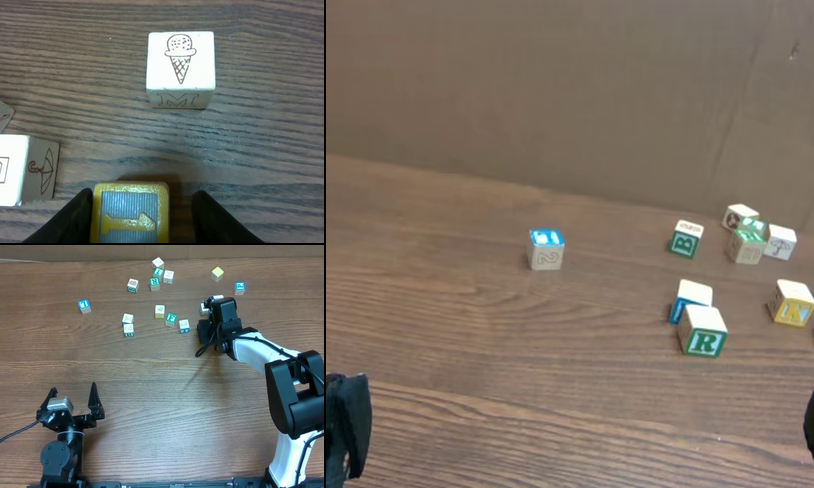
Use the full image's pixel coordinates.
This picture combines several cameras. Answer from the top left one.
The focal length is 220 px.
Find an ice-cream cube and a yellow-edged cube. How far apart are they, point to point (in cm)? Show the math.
Ice-cream cube: pixel (181, 61), depth ~ 9.7 cm
Yellow-edged cube: pixel (131, 210), depth ~ 8.3 cm
Difference across the image ~ 6.4 cm
Depth difference = 9.7 - 8.3 = 1.4 cm
Total distance = sqrt(difference across the image**2 + depth difference**2) = sqrt(6.4**2 + 1.4**2) = 6.6 cm
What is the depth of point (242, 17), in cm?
13.4
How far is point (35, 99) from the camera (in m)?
0.134
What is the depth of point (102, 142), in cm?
12.3
